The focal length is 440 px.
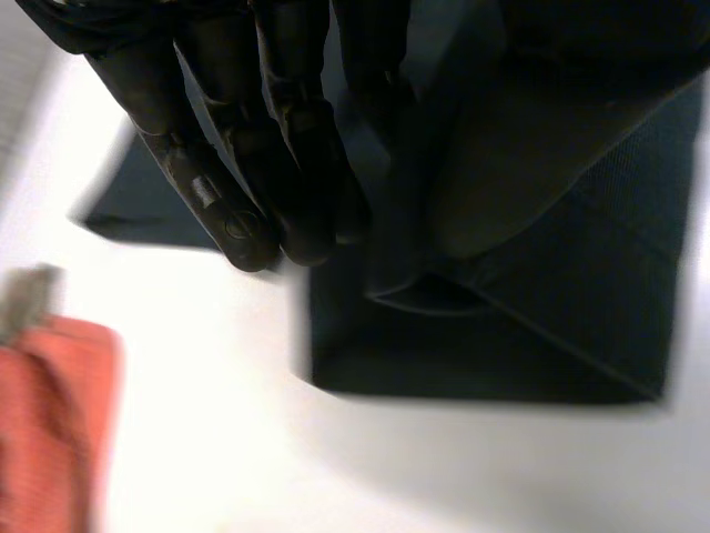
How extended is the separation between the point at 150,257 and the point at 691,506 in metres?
0.348

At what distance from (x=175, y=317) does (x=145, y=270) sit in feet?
0.189

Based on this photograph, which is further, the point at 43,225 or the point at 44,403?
the point at 43,225

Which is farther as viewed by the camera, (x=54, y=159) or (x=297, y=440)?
(x=54, y=159)

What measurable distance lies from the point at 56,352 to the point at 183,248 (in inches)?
4.90

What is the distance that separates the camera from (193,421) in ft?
0.885

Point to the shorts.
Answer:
[521,334]

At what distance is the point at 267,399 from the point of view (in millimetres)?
248

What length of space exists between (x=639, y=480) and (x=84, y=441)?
332mm

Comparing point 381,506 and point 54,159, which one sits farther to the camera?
point 54,159

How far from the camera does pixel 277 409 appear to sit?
0.799 ft

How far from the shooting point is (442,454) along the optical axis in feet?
0.648

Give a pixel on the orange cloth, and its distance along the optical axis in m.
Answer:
[46,422], 0.302 m

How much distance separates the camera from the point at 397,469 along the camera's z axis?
0.671ft

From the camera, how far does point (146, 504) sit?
0.869ft

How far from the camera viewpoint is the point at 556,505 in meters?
0.173

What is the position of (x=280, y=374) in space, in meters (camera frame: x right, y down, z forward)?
(-0.044, 0.060, 0.250)

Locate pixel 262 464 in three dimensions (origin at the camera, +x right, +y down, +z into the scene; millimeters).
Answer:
(-51, 106, 237)

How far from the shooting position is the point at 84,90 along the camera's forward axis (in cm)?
51.9
